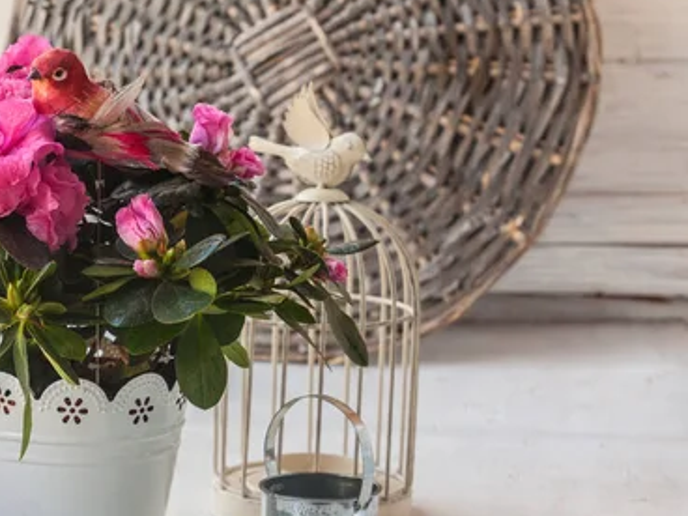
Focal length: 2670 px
Could you estimate how far the decorative bird figurine located at column 113, row 122 is from the camera? Report lengths in feet. Leave out the unit. -> 5
